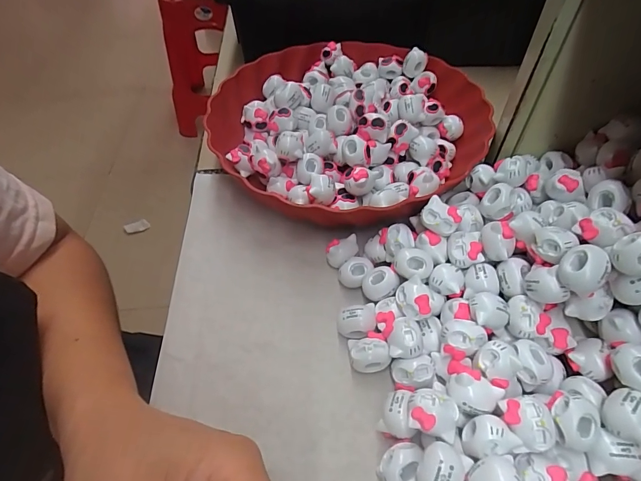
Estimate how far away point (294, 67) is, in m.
0.315
